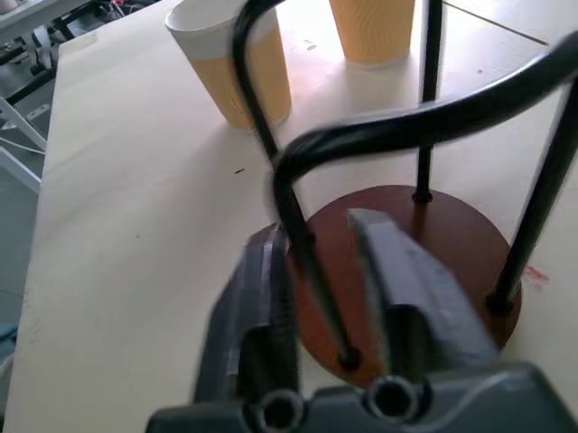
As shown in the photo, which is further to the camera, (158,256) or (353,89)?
(353,89)

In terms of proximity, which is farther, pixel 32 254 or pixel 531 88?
pixel 32 254

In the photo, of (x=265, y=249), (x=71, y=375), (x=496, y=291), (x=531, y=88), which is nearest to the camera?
(x=531, y=88)

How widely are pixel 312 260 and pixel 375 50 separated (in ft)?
0.808

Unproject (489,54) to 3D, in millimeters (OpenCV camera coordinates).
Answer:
(162, -128, 278)

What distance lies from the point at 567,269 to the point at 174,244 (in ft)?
0.655

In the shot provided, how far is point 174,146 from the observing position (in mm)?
282

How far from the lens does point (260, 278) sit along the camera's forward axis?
0.074 meters

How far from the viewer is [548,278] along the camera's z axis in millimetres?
156

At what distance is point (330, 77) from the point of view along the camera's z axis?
30.0 centimetres

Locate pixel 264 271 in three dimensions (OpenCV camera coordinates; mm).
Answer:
(-4, 12, 75)

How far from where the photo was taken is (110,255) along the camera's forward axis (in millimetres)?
220

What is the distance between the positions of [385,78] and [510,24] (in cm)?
12.3

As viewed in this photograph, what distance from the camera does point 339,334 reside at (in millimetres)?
118

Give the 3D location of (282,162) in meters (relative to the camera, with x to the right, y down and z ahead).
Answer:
(0.000, -0.010, 0.069)

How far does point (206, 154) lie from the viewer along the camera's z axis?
26.7cm

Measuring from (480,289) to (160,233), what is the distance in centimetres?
17.6

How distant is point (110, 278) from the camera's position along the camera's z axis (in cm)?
20.8

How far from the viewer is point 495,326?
0.139 meters

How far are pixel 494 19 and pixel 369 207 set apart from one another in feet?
0.832

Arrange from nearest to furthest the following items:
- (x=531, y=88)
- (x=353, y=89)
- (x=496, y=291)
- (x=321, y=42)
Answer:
(x=531, y=88)
(x=496, y=291)
(x=353, y=89)
(x=321, y=42)

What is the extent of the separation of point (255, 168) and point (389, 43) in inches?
5.60

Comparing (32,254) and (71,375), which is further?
(32,254)
